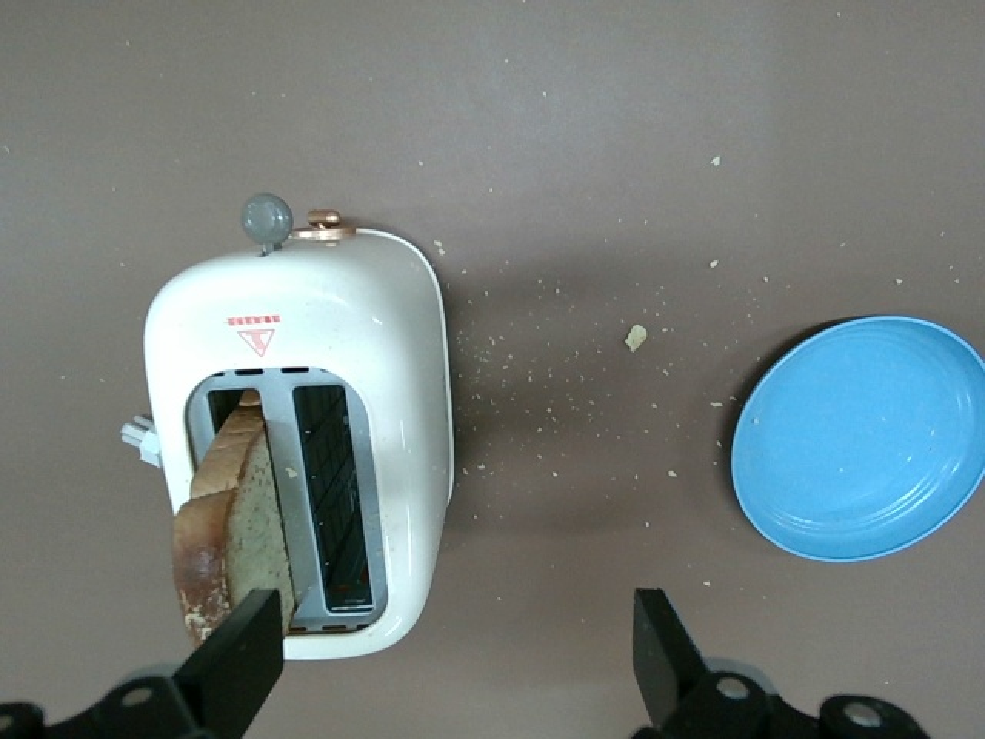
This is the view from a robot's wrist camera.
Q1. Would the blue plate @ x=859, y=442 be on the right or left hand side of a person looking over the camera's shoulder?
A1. Right.

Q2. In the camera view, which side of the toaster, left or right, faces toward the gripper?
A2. Right.

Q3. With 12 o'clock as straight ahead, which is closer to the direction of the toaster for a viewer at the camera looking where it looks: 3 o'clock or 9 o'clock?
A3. 9 o'clock.

